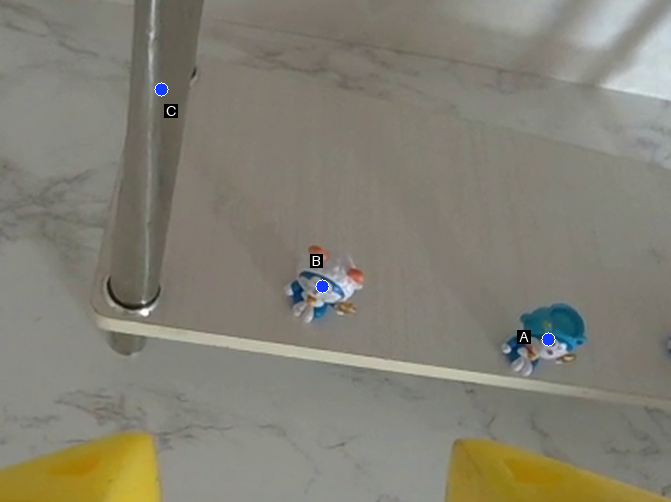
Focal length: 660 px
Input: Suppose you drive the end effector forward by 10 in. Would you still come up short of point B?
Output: no
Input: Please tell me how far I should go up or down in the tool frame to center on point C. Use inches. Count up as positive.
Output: +0.8
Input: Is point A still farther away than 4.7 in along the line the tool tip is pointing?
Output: yes
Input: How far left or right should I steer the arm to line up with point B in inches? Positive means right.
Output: +0.3
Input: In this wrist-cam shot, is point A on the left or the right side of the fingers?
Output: right
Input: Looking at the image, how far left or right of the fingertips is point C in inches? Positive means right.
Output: -1.9
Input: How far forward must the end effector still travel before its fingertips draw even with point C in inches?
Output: 5.4
